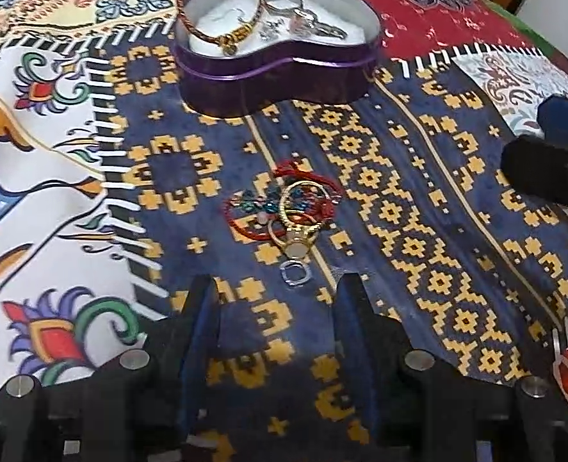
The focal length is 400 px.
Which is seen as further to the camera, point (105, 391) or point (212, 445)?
point (212, 445)

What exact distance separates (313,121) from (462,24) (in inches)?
5.92

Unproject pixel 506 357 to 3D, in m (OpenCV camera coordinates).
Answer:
(0.081, 0.049, 0.123)

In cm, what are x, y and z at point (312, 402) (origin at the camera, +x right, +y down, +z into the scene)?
(0.9, 5.4, 11.6)

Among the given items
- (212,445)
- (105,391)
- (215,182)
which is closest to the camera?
(105,391)

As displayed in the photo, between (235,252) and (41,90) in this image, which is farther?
(41,90)

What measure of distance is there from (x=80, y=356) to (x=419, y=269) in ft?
0.393

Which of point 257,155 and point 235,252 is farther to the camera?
point 257,155

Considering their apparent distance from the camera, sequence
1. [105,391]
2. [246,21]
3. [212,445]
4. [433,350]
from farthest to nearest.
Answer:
[246,21] → [433,350] → [212,445] → [105,391]

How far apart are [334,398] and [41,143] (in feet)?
0.530

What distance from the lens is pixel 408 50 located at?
0.671ft

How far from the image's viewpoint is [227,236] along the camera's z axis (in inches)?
5.87

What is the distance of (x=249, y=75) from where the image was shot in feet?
0.514

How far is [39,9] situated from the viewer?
184 millimetres

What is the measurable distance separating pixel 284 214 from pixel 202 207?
0.032 m

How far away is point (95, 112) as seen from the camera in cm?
17.0

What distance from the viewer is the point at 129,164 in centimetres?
15.7

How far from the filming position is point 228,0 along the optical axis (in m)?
0.184

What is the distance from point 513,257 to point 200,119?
0.506ft

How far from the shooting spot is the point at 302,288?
0.140m

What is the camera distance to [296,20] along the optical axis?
7.08 inches

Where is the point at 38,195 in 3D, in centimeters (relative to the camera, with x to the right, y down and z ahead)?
(-9.6, -1.1, 13.3)
